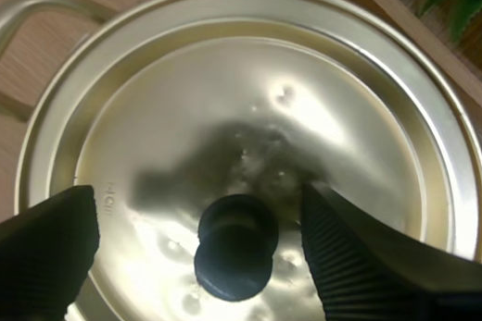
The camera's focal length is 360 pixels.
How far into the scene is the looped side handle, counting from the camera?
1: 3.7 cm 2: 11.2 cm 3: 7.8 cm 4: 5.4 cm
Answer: 2
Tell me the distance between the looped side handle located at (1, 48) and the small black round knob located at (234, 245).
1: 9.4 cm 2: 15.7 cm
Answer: 1
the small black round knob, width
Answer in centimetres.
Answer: 2.2 cm
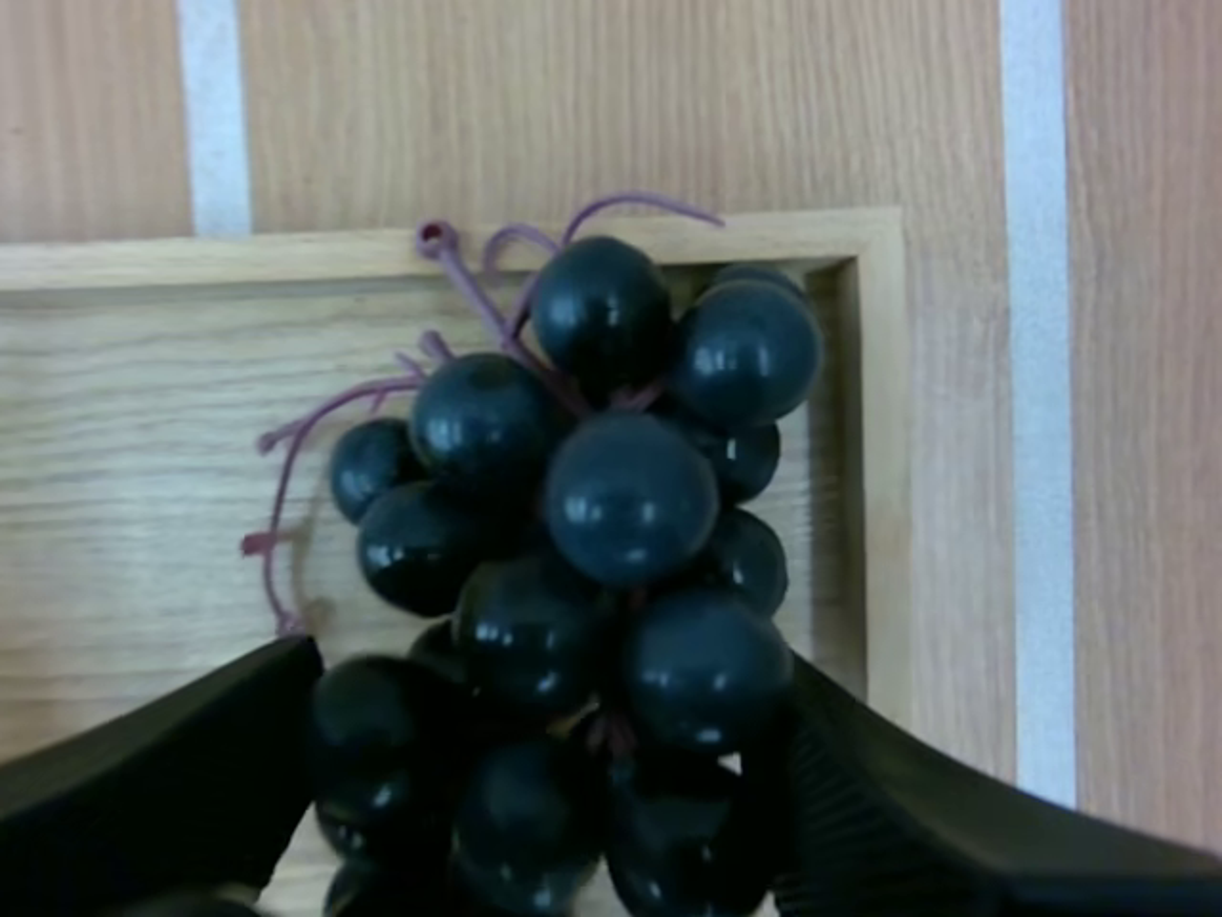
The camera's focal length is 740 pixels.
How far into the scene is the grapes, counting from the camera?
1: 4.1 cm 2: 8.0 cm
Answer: 2
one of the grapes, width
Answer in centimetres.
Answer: 2.0 cm
